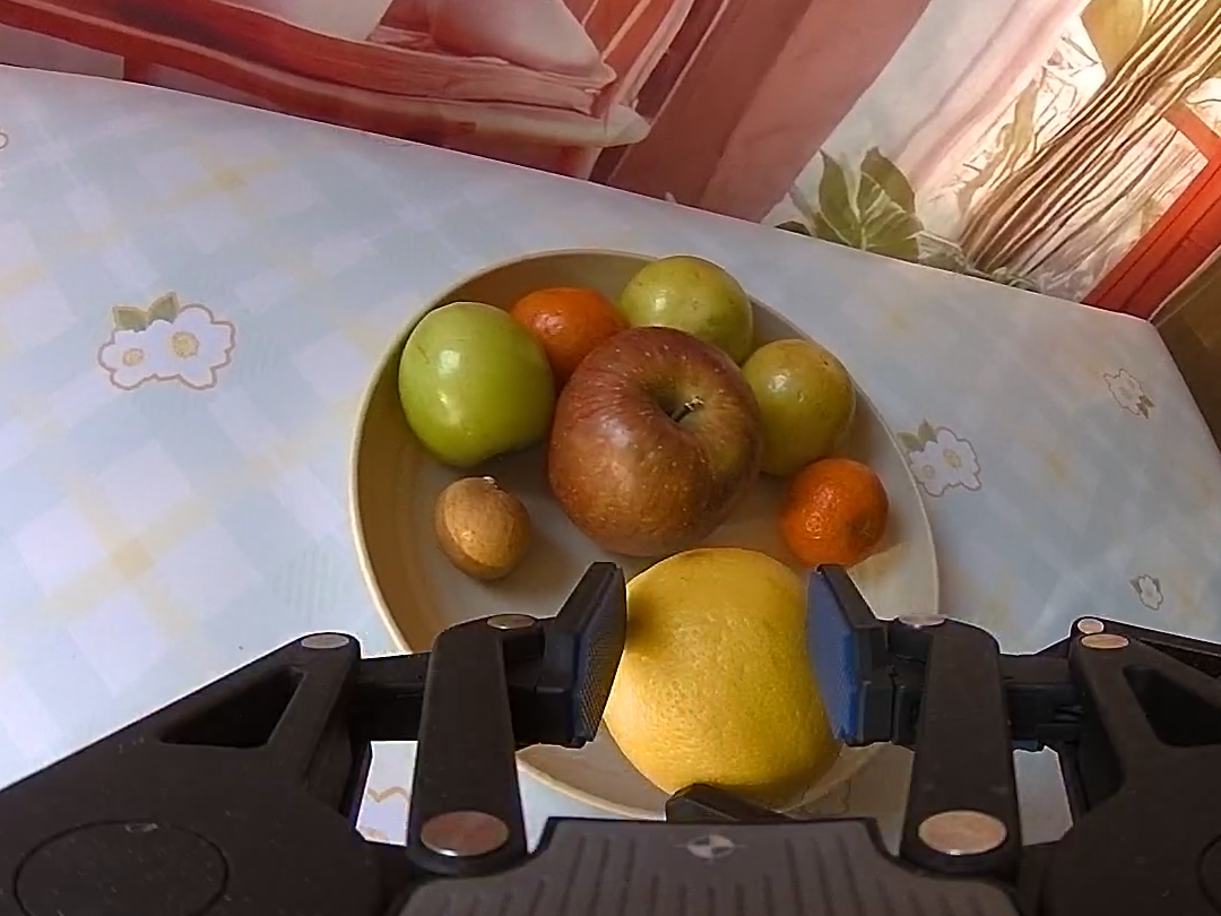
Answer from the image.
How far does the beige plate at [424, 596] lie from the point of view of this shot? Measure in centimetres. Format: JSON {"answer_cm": 21.2}
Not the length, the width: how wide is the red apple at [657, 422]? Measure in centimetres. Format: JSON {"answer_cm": 5.7}
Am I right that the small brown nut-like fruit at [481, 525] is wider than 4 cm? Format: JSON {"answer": false}
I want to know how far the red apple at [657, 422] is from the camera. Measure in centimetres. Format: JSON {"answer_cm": 22.3}
